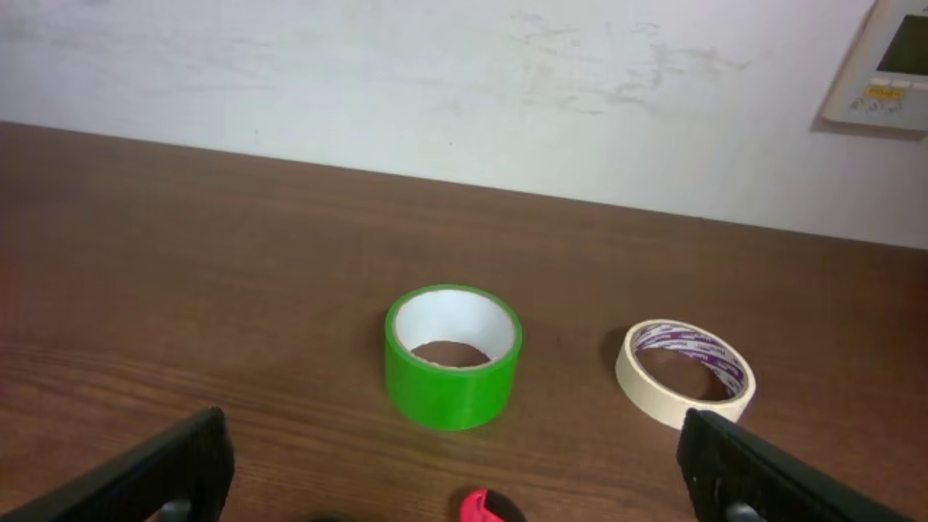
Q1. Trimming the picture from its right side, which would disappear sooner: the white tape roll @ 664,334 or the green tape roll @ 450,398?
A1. the white tape roll

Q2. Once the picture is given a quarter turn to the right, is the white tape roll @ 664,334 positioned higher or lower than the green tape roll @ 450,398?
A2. lower

